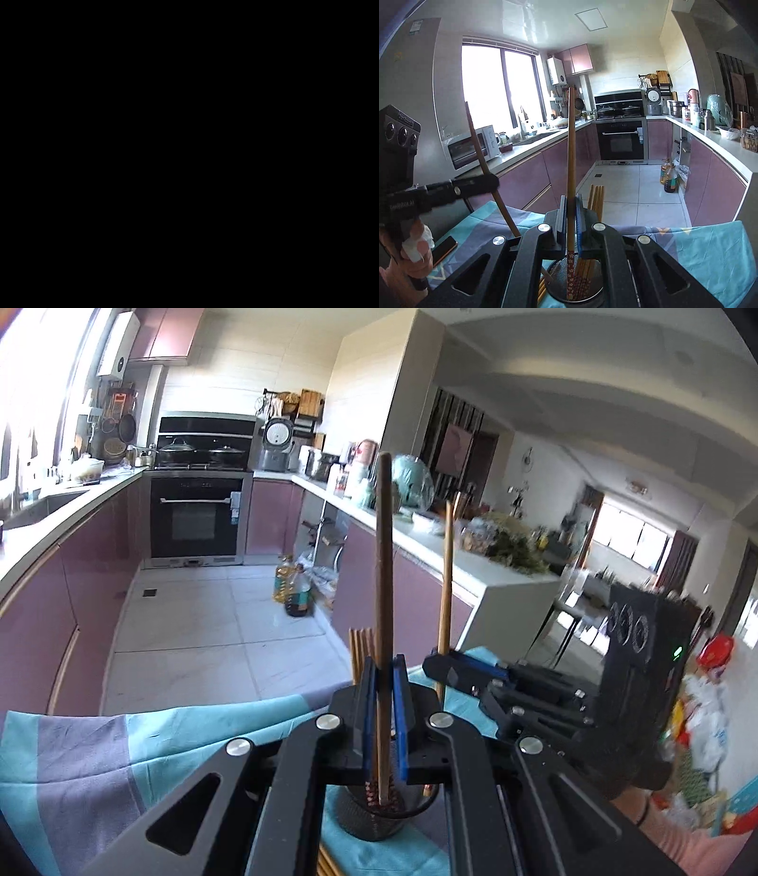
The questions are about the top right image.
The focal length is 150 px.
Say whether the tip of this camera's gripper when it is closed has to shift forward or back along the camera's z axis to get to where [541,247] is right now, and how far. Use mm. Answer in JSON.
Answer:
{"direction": "back", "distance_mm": 62}

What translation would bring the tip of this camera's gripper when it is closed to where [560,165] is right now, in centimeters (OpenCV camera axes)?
(-8.8, -2.2, 136.9)

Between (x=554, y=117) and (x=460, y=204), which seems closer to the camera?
(x=460, y=204)

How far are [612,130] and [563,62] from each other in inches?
63.45

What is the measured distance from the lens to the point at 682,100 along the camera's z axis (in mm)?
1536

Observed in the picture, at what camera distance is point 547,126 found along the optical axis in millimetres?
2218

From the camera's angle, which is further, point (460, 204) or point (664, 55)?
point (664, 55)

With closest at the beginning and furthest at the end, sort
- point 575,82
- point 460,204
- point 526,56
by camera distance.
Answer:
point 460,204 → point 526,56 → point 575,82

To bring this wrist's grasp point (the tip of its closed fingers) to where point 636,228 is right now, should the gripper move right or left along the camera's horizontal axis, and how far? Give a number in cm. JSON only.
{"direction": "right", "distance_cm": 16.3}

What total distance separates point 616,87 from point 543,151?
2.064 metres

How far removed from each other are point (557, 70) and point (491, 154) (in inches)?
79.33

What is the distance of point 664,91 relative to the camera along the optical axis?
194.2cm

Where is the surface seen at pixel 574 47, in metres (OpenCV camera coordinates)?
(0.085, -2.191, 2.079)

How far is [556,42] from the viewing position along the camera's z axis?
181.0cm

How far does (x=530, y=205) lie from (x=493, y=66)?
170.6cm

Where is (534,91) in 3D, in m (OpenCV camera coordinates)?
(-0.580, -1.196, 2.138)

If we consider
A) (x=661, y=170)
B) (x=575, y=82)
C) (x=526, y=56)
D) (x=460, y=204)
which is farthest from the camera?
(x=575, y=82)

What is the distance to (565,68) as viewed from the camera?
7.683 ft

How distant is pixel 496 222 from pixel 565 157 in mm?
1214

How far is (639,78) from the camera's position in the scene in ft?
6.851

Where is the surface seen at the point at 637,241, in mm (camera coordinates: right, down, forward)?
(36, 41, 64)

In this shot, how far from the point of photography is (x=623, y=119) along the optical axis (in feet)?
6.801

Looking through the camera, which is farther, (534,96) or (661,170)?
(534,96)

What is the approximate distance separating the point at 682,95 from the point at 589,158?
6.107 feet

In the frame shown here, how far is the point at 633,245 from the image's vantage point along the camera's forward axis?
6.7 cm

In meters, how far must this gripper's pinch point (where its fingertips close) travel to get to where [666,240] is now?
0.280

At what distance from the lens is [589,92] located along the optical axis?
2573 mm
